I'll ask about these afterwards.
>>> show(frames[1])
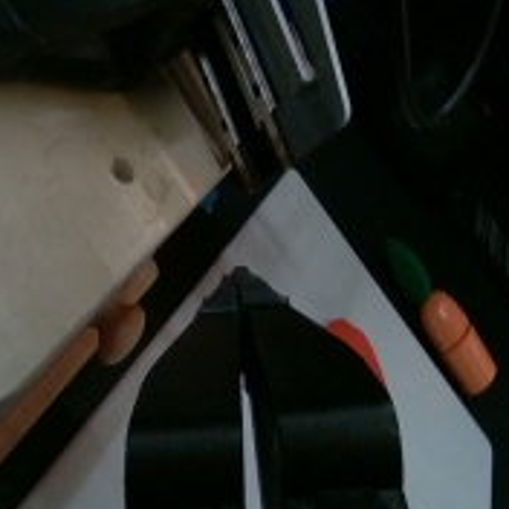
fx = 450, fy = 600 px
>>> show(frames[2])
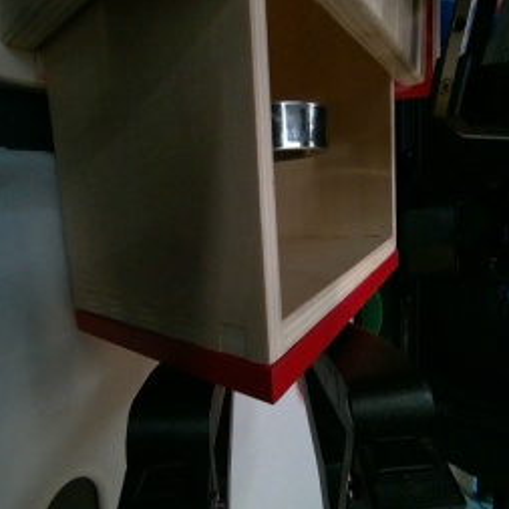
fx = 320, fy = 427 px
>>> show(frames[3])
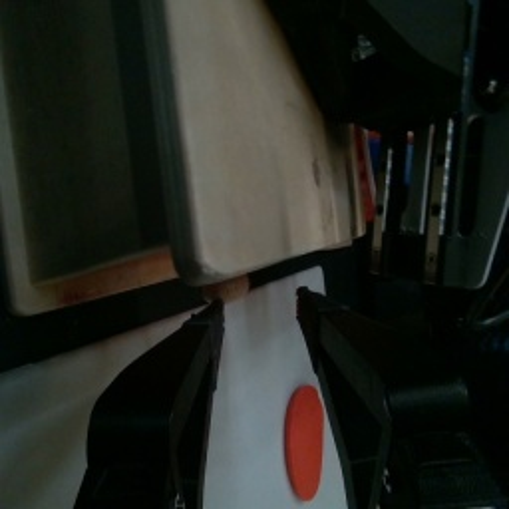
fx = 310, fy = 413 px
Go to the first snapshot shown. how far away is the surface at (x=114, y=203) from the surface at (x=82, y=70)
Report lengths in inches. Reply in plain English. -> 1.5 inches
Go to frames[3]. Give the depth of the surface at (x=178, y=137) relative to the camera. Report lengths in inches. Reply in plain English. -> Roughly 2.8 inches.
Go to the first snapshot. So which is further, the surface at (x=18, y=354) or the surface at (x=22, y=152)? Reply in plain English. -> The more distant is the surface at (x=22, y=152).
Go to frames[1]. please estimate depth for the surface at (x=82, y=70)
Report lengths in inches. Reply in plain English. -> Close to 6.1 inches.
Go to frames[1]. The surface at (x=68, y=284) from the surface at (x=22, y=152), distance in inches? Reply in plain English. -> It comes to 1.4 inches.
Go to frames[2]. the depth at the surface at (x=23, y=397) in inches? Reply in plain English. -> 4.1 inches from the camera.
